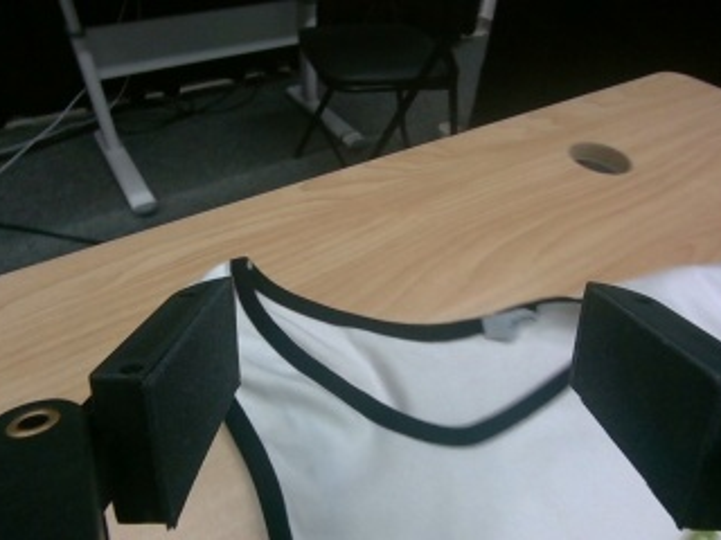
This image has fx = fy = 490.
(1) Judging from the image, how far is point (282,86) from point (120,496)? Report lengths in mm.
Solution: 2181
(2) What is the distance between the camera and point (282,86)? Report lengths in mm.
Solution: 2072
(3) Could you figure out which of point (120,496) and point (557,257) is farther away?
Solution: point (557,257)
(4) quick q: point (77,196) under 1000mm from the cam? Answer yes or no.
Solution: No
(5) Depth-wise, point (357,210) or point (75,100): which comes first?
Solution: point (357,210)
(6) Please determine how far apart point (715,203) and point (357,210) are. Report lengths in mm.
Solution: 267
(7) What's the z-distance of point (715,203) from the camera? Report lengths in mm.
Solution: 361
